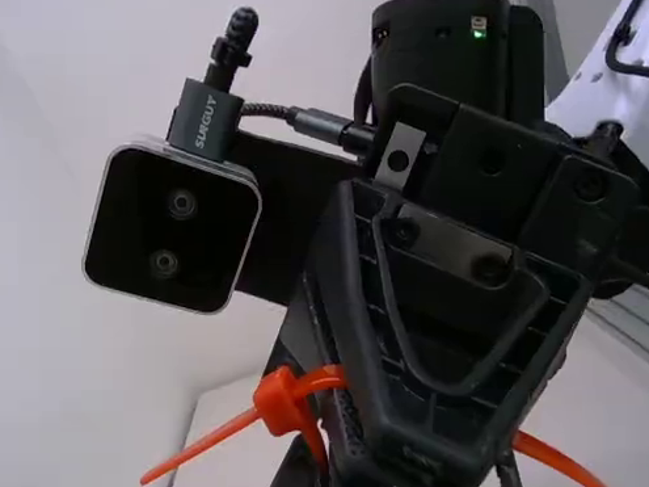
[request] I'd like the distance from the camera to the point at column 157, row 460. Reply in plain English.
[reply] Maybe 30.1 inches.
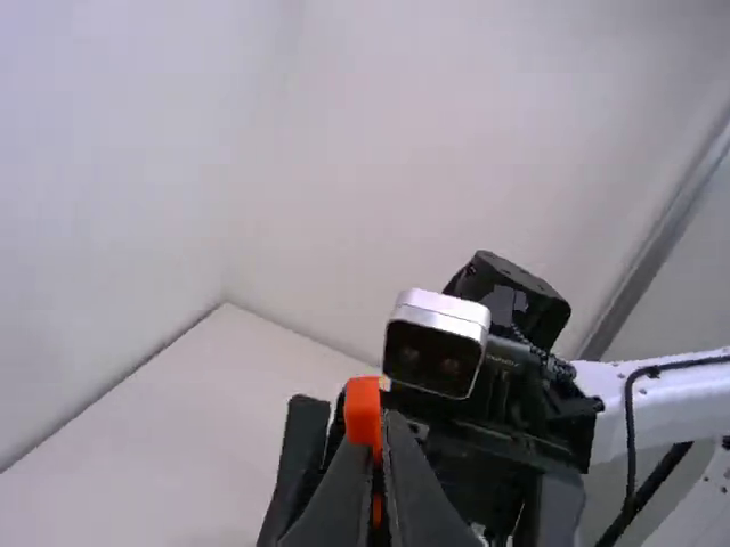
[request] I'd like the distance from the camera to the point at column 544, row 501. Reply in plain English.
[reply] Maybe 7.2 inches.
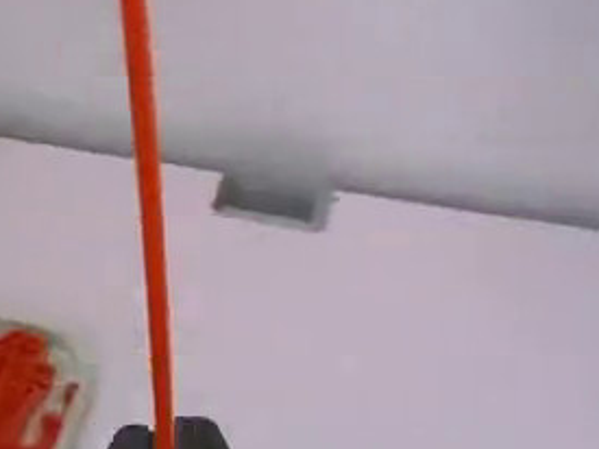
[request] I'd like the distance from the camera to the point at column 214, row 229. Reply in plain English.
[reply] Maybe 19.0 inches.
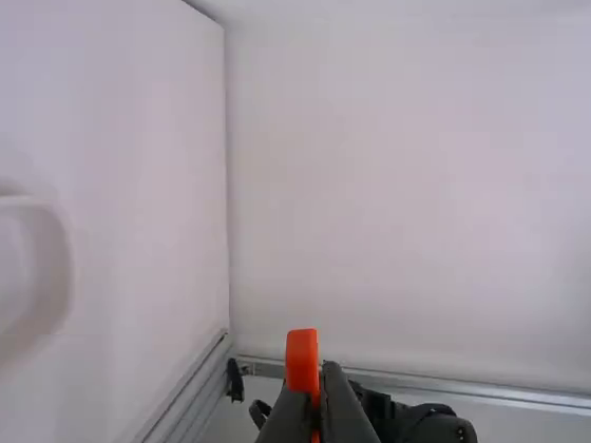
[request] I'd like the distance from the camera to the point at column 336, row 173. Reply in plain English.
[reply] Maybe 35.6 inches.
